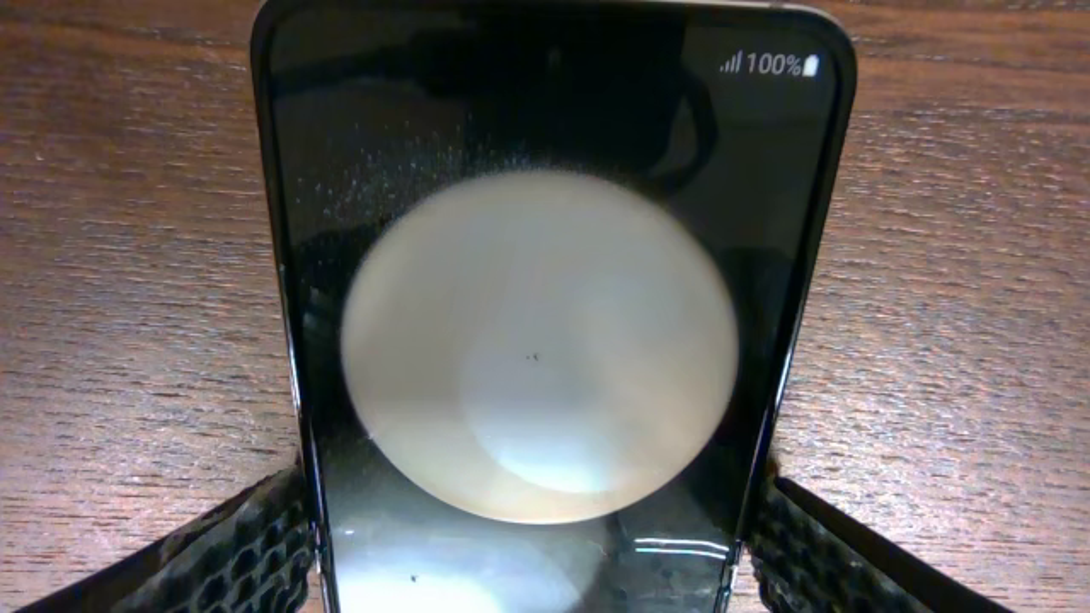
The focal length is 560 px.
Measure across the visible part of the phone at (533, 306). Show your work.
True size ≈ 7.3 cm
Edges: (283, 306), (801, 306)
Apparent size = 801 - 283 = 518 px
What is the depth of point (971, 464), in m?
0.094
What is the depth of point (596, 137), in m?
0.067
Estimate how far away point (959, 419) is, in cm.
9.1
